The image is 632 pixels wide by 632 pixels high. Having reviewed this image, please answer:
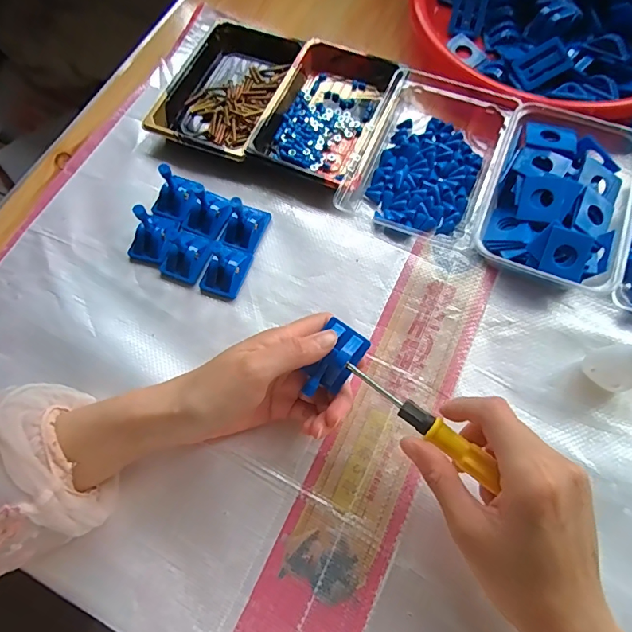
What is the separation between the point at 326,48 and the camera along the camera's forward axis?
469 mm

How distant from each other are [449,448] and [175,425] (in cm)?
17.1

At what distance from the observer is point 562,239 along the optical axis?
0.350 m

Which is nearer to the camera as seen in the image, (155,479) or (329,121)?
(155,479)

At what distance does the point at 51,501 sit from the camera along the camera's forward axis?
261 millimetres

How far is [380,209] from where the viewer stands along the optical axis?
0.408m

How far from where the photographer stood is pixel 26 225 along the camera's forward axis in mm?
416

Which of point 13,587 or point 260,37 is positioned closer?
point 260,37

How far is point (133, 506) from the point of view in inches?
12.37

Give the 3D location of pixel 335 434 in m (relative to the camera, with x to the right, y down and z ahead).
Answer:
(0.015, 0.088, 0.333)

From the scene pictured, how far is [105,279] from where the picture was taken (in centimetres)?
38.9

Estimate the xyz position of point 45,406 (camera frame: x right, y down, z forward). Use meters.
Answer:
(-0.178, 0.059, 0.295)

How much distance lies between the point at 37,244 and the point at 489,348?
404mm

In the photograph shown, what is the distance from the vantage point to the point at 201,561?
0.999 ft

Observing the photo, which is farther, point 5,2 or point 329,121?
point 5,2

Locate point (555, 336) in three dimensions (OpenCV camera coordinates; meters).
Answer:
(0.191, 0.016, 0.358)

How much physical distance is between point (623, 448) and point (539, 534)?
0.491 ft

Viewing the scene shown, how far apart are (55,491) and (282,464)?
144 millimetres

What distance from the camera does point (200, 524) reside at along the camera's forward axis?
313 mm

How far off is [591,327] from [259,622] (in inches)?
12.84

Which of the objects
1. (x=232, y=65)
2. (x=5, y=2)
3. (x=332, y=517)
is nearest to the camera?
(x=332, y=517)

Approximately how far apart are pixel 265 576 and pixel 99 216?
0.335 m

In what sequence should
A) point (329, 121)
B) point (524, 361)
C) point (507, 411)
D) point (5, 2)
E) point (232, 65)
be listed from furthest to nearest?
point (5, 2), point (232, 65), point (329, 121), point (524, 361), point (507, 411)
